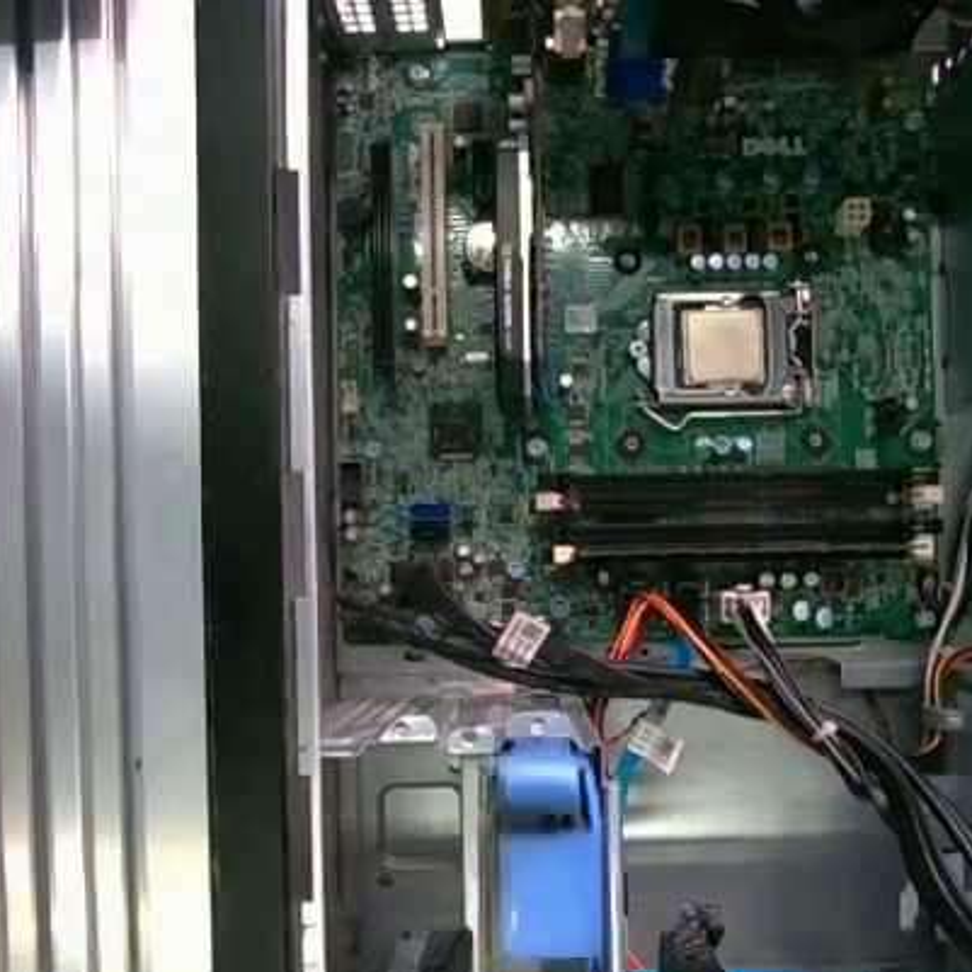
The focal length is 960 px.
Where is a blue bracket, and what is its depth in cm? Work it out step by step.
Pixel: (546, 781)
Endpoints: (545, 737), (555, 957)
Span in the image = √((555 − 545)² + (957 − 737)²) = 220 px
Real span ≈ 5.3 cm
Depth = focal length × real span / span in the image = 960 × 5.3 / 220 = 23.1 cm
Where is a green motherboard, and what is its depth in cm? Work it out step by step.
Pixel: (750, 195)
Endpoints: (338, 347), (934, 347)
Span in the image = 934 − 338 = 596 px
Real span ≈ 24.4 cm
Depth = focal length × real span / span in the image = 960 × 24.4 / 596 = 39.3 cm
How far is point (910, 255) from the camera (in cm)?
39.0
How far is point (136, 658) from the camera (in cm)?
40.8
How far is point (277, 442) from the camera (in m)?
0.23
